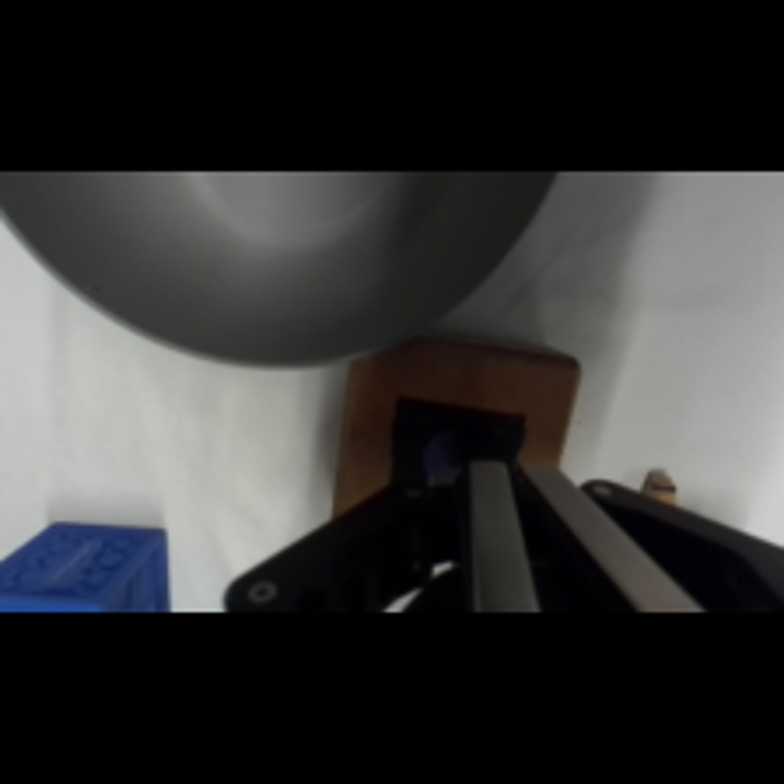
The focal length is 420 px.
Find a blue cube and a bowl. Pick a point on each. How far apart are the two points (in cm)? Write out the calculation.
Blue cube: pixel (78, 568), depth ~ 18.6 cm
Bowl: pixel (281, 264), depth ~ 17.9 cm
Gap in the image plane ~ 16.1 cm
Depth gap = 18.6 - 17.9 = 0.7 cm
Straight-line distance = sqrt(gap in the image plane**2 + depth gap**2) = sqrt(16.1**2 + 0.7**2) = 16.1 cm
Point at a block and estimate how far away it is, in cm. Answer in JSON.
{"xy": [460, 404], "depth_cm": 16.6}
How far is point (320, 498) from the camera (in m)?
0.21
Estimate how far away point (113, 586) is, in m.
0.18
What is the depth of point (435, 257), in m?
0.16
